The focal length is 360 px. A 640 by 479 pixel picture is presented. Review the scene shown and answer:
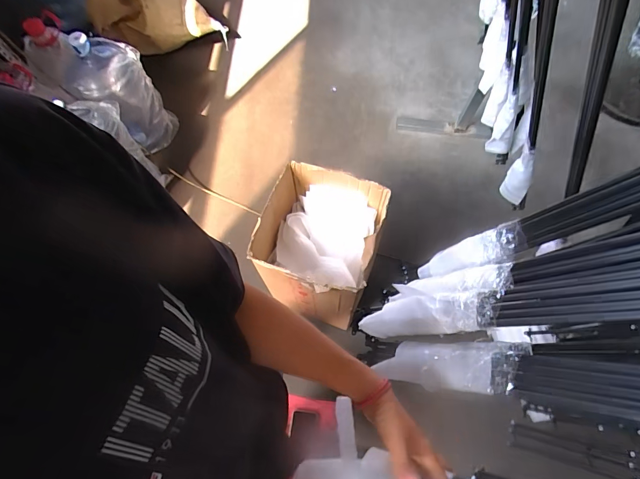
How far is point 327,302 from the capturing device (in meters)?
0.916

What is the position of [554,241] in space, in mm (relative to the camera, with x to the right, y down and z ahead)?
(320, 3, 489)

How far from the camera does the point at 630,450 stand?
0.633 m

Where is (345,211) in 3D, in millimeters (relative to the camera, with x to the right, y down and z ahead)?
(73, -83, 1047)

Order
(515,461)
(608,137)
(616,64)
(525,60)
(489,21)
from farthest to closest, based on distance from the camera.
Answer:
(608,137) > (616,64) > (489,21) > (525,60) > (515,461)

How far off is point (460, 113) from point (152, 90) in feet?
4.205

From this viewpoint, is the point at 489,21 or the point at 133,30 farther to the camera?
the point at 133,30

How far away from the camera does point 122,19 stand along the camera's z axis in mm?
1615

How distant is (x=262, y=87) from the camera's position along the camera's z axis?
64.99 inches

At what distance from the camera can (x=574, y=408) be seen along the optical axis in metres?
0.724

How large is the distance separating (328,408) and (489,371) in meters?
0.661

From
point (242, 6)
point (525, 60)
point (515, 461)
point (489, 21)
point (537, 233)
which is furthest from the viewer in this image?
point (242, 6)

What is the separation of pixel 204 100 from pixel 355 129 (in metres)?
0.703

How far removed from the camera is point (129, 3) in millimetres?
1567

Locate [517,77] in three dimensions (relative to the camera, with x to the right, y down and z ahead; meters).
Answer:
(0.484, -0.399, 0.880)

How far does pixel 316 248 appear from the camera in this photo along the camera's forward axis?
1084 mm

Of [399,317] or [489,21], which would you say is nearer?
[399,317]

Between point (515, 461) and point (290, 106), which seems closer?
point (515, 461)

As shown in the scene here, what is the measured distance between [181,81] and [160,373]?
1.753 metres

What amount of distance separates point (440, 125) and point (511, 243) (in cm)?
115.7

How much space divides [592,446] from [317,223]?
0.795 meters

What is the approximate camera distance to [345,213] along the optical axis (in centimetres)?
105.1

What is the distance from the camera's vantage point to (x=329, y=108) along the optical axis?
5.276 ft
